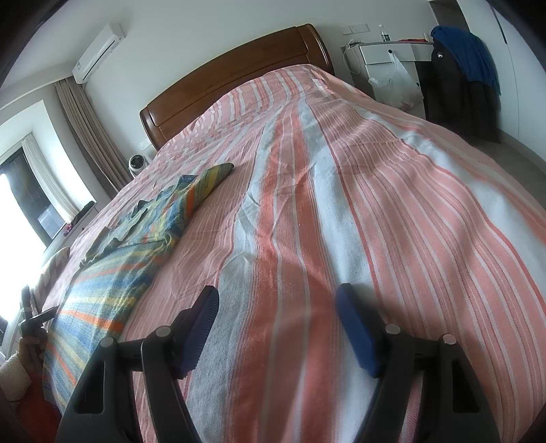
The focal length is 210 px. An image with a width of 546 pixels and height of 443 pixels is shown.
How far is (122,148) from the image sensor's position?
191.4 cm

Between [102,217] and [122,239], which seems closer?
[122,239]

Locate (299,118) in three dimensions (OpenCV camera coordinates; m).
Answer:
(0.045, -0.219, 0.360)

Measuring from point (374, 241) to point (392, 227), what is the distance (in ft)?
0.053

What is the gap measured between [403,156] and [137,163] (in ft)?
8.196

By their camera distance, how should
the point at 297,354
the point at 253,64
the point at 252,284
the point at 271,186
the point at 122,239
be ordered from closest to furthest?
the point at 297,354, the point at 252,284, the point at 271,186, the point at 122,239, the point at 253,64

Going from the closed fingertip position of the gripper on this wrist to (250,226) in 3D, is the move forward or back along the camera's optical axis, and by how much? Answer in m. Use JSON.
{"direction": "forward", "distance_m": 0.048}

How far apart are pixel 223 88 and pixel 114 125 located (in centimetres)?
151.5

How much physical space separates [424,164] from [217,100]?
1652mm

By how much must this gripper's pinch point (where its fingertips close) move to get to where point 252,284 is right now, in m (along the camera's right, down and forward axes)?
(-0.016, -0.004, 0.001)

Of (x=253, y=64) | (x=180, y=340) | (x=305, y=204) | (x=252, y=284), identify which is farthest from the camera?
(x=253, y=64)

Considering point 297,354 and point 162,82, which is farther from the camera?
point 162,82

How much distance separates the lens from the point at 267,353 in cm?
9.5

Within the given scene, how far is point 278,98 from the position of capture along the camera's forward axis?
1.087 meters

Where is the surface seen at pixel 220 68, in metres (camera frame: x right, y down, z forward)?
(-0.458, -1.363, 1.299)

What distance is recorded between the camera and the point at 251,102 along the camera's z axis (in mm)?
1154

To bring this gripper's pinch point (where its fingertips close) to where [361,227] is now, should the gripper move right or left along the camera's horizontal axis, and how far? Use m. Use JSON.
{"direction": "right", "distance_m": 0.054}

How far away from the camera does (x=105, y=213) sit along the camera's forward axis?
28.21 inches

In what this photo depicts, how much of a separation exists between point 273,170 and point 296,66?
1.427 metres

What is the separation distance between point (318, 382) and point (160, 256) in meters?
0.196

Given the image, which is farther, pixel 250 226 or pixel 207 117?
pixel 207 117

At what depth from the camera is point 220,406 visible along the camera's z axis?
7.7 centimetres

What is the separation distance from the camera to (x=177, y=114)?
155.9 centimetres

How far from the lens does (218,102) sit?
1.335 m

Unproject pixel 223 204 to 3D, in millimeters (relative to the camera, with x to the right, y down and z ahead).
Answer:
(-60, -32, 234)

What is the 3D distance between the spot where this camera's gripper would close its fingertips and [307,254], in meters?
0.030

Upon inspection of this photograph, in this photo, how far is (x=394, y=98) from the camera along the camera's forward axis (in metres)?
1.004
